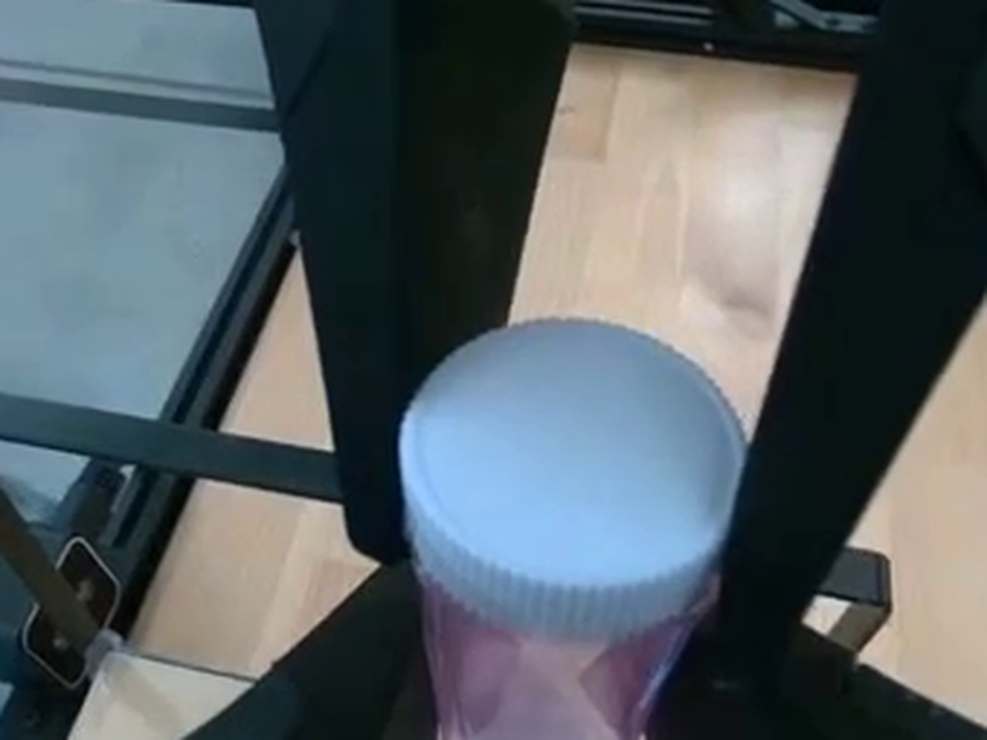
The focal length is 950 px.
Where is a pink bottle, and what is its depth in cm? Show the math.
Position in the image: (570, 430)
Edges: (413, 551), (700, 613)
Apparent size = √((700 - 413)² + (613 - 551)²) = 294 px
Physical size ≈ 2.2 cm
Distance = focal length × physical size / apparent size = 950 × 2.2 / 294 = 7.1 cm
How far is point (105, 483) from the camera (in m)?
0.362
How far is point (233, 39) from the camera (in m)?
1.904
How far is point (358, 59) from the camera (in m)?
0.068
